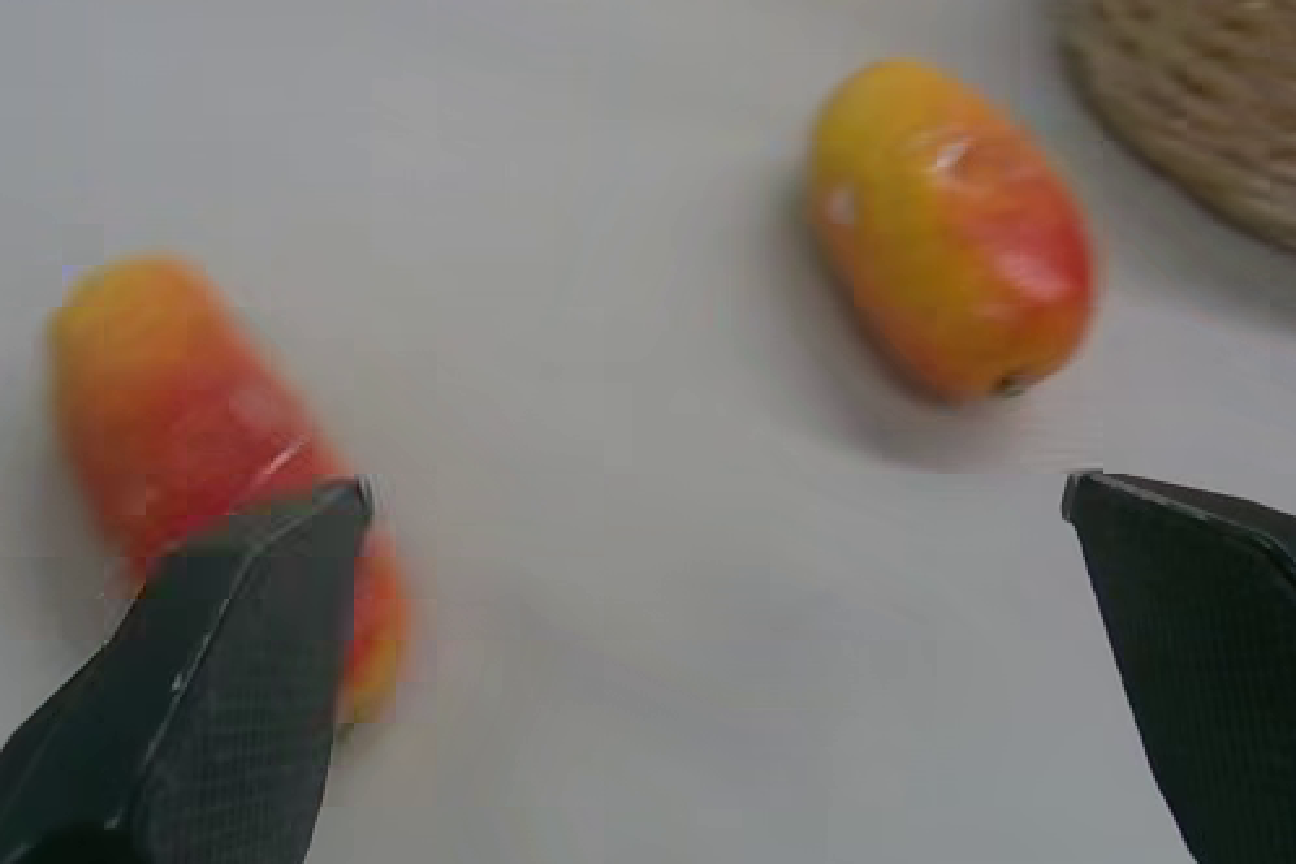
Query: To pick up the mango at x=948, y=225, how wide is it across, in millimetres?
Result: approximately 53 millimetres
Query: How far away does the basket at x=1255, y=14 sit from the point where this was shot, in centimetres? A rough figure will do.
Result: approximately 29 centimetres
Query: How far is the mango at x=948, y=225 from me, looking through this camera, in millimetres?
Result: approximately 228 millimetres
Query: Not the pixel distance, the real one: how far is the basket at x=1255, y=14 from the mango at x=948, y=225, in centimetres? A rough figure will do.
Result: approximately 14 centimetres
